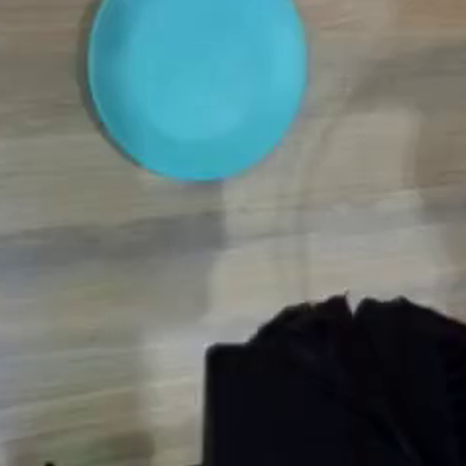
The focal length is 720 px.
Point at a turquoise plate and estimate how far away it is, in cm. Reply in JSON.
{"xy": [195, 61], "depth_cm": 35.6}
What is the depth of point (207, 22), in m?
0.35
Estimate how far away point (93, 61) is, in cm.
33.8
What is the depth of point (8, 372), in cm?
36.8
